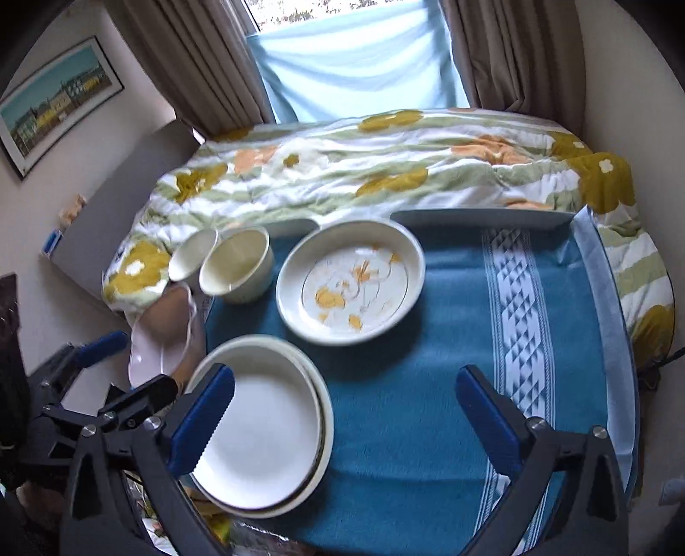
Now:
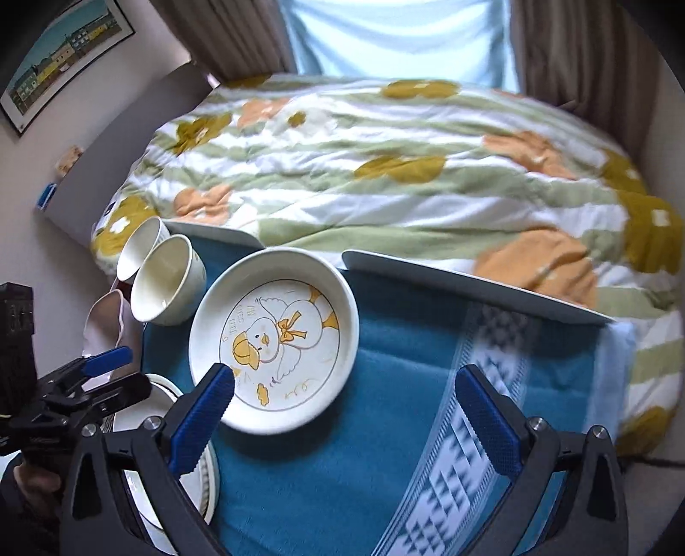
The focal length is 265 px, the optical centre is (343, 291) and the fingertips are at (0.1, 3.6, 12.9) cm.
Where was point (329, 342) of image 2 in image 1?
[398, 271]
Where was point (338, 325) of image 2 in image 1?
[402, 259]
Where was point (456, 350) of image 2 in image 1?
[484, 257]
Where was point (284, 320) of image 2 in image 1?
[357, 268]
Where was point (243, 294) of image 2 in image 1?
[314, 261]
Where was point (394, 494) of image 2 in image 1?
[486, 362]
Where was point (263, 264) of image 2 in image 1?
[329, 235]
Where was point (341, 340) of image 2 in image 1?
[407, 267]
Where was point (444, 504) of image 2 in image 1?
[525, 359]
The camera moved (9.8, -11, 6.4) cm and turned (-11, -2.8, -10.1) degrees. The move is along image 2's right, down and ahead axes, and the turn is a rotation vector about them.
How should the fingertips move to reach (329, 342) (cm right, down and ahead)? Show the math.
Match in image 1: (398, 271)
Lens distortion: small
With the camera's turn undone = (398, 271) rotated by (11, 2.8, 10.1) degrees = (421, 230)
Parallax in y = 230 - 342 = -112 px
Pixels from centre = 230 - 291 = -61 px
Depth = (focal length * move down - pixels from centre * move ahead) / parallax = (265 * (-11) - (-61) * 6.4) / (-112) = (-2915 - (-390.4)) / (-112) = -2524.6 / (-112) = 22.5 cm
Right of the camera = (x - centre x) * depth / focal length = (329 - 343) * 22.5 / 265 = -1.2 cm
Down from the camera = (y - centre y) * depth / focal length = (342 - 291) * 22.5 / 265 = 4.3 cm
From the fingertips = (right, down, depth) - fingertips = (-1.2, 4.3, 22.5) - (0.1, 3.6, 12.9) = (-1.3, 0.7, 9.6) cm
Would closing now pinch that exact spot? no
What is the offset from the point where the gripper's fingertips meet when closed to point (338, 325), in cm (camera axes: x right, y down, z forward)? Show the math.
Match in image 1: (402, 259)
Lens distortion: small
With the camera's turn undone = (402, 259) rotated by (11, 2.8, 10.1) degrees = (428, 218)
Parallax in y = 218 - 325 = -107 px
Pixels from centre = 218 - 291 = -73 px
Depth = (focal length * move down - pixels from centre * move ahead) / parallax = (265 * (-11) - (-73) * 6.4) / (-107) = (-2915 - (-467.2)) / (-107) = -2447.8 / (-107) = 22.9 cm
Right of the camera = (x - centre x) * depth / focal length = (338 - 343) * 22.9 / 265 = -0.4 cm
Down from the camera = (y - centre y) * depth / focal length = (325 - 291) * 22.9 / 265 = 2.9 cm
From the fingertips = (right, down, depth) - fingertips = (-0.4, 2.9, 22.9) - (0.1, 3.6, 12.9) = (-0.5, -0.7, 10.0) cm
Would closing now pinch that exact spot? no
